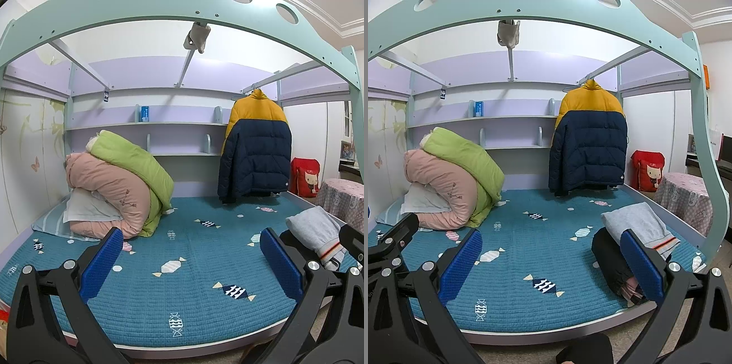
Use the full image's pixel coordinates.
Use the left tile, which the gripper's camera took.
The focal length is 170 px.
Input: What is the depth value of the hanging yellow-and-navy puffer jacket at x=256, y=148? In meters, please. Leave out the unit.
Output: 1.15
Input: I need to know: is pixel x=87, y=201 nearer the camera than the small box at x=144, y=113 is? Answer yes or no.
Output: yes
Input: Say the depth of pixel x=199, y=87. In meters, please. Leave out the unit.
Output: 1.28
